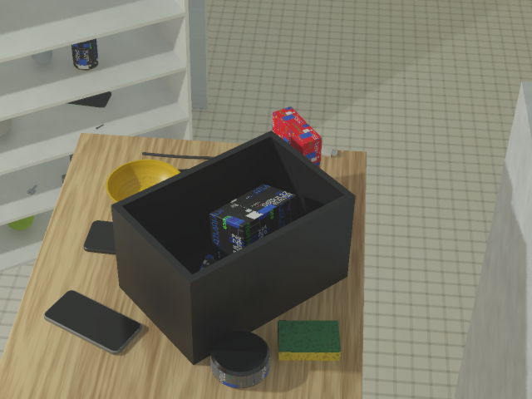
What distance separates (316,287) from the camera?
1.646 meters

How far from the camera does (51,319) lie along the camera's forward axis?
1597mm

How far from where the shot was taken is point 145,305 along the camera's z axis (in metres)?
1.605

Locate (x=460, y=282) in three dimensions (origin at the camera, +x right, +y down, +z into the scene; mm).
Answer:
(535, 228, 2931)

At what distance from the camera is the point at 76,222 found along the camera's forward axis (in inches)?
69.80

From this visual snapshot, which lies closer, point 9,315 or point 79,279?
point 79,279

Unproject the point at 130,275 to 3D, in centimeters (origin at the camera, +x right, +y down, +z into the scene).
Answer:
(-20.5, 11.5, 160.4)

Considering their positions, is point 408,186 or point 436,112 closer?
point 408,186

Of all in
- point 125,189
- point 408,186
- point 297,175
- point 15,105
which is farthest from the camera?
point 408,186

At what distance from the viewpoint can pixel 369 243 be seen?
119.79 inches

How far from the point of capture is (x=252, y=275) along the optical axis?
1.518 m

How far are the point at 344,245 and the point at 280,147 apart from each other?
18.5 centimetres

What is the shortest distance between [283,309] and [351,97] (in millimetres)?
2043

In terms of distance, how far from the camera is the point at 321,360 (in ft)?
5.098

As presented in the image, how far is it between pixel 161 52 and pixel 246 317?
4.690 feet

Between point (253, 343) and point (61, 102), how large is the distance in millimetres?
1332

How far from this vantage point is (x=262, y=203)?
1.587 meters
